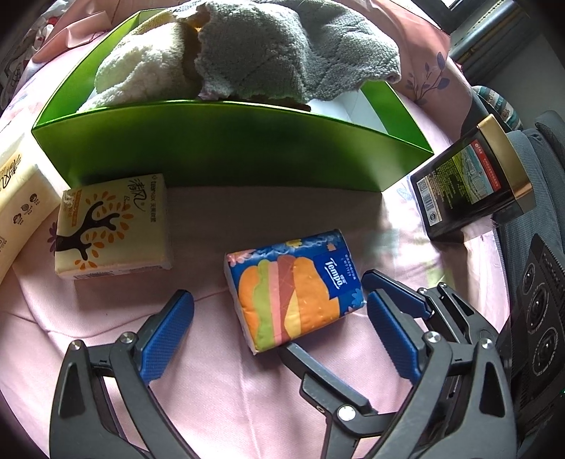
Prompt: Nearer to camera: the point at x=165, y=209, or the point at x=290, y=233?
Response: The point at x=165, y=209 is closest.

Prompt: How far into the scene is the point at x=213, y=348, counting from the camera?
Response: 10.3 centimeters, roughly.

Prompt: The point at x=404, y=123 and the point at x=415, y=314: which one is nearer to the camera?
Response: Pretty sure it's the point at x=415, y=314.

Prompt: Estimate the distance between the camera and the point at x=236, y=383.
Response: It's roughly 9.7 centimeters from the lens.

